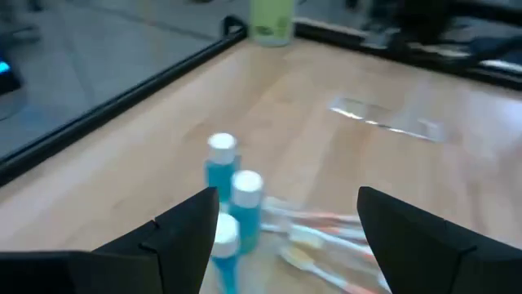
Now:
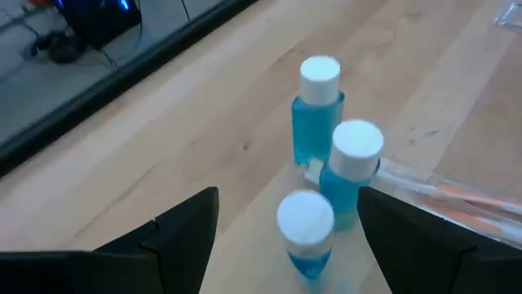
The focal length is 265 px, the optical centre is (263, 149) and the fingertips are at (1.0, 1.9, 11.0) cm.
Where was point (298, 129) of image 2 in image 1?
[211, 181]
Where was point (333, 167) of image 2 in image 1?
[235, 201]
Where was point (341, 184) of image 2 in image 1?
[242, 212]
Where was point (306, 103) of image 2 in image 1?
[215, 163]
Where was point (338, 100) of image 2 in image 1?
[236, 159]
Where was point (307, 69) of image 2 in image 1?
[213, 142]
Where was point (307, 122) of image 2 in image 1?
[217, 176]
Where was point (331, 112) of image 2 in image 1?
[232, 167]
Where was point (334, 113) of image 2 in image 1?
[234, 168]
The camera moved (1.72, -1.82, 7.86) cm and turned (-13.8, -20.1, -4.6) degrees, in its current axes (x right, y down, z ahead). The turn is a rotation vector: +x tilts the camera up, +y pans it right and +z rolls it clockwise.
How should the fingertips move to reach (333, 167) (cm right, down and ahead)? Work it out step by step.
Same point in image 1: (235, 201)
Lens distortion: small
With the camera's turn undone = (235, 201) rotated by (13.8, 20.1, 4.6) degrees = (328, 138)
Shift in y = 138 - 167 = -29 px
Pixels from centre = 138 - 149 = -11 px
Depth = (focal length * move down - pixels from centre * move ahead) / shift = (265 * (-1.82) - (-11) * 7.86) / (-29) = (-482.3 - (-86.46)) / (-29) = -395.84 / (-29) = 13.6 cm
Right of the camera = (x - centre x) * depth / focal length = (333 - 263) * 13.6 / 265 = 3.6 cm
Down from the camera = (y - centre y) * depth / focal length = (167 - 149) * 13.6 / 265 = 0.9 cm
Offset = (right, down, depth) - fingertips = (3.6, 0.9, 13.6) - (1.0, 1.9, 11.0) = (2.6, -1.0, 2.6) cm
Would closing now pinch that exact spot? no
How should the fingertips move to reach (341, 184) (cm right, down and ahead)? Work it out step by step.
Same point in image 1: (242, 212)
Lens distortion: small
With the camera's turn undone = (242, 212) rotated by (13.8, 20.1, 4.6) degrees = (334, 149)
Shift in y = 149 - 184 = -35 px
Pixels from centre = 149 - 149 = 0 px
Depth = (focal length * move down - pixels from centre * move ahead) / shift = (265 * (-1.82) - 0 * 7.86) / (-35) = (-482.3 - 0) / (-35) = -482.3 / (-35) = 13.8 cm
Right of the camera = (x - centre x) * depth / focal length = (341 - 263) * 13.8 / 265 = 4.1 cm
Down from the camera = (y - centre y) * depth / focal length = (184 - 149) * 13.8 / 265 = 1.8 cm
Offset = (right, down, depth) - fingertips = (4.1, 1.8, 13.8) - (1.0, 1.9, 11.0) = (3.1, -0.1, 2.8) cm
Would closing now pinch that exact spot? no
